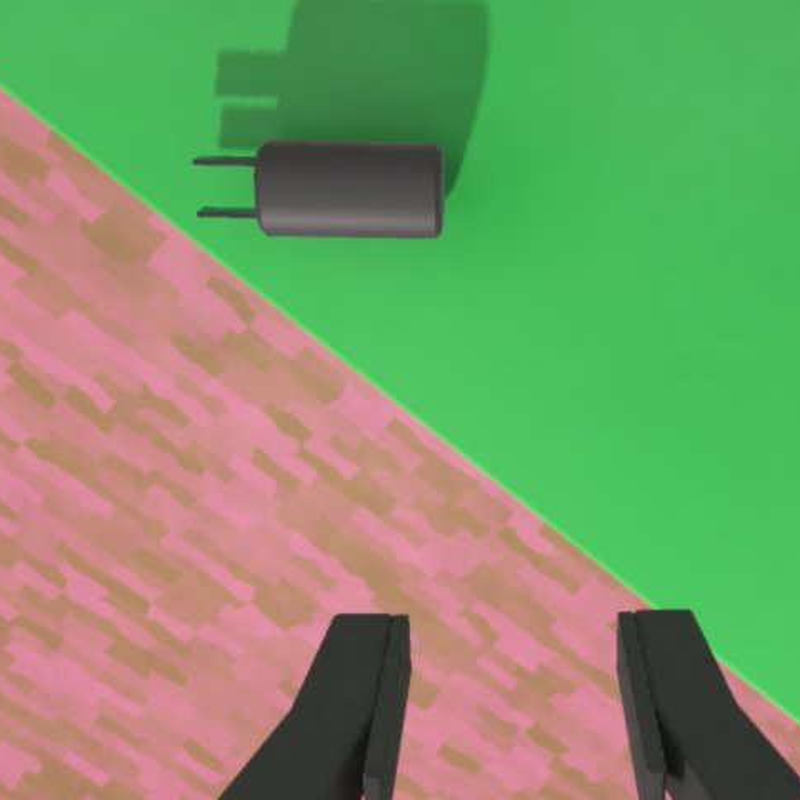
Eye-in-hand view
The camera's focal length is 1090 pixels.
(1) Is the plug on the gripper's line, within 3 centimetres?
Solution: no
(2) What's the move from fingertips to the spot at pixel column 135, row 55, per gripper axis?
Solution: About 9.3 centimetres left, 8.1 centimetres up and 14.3 centimetres forward.
(3) Determine whether the spot at pixel column 784, row 564 is within 40 centimetres of the end-effector fingertips.
Solution: yes
(4) How much reach is still needed along the approach axis to get level with the plug?
Solution: The plug is 11.8 centimetres ahead.
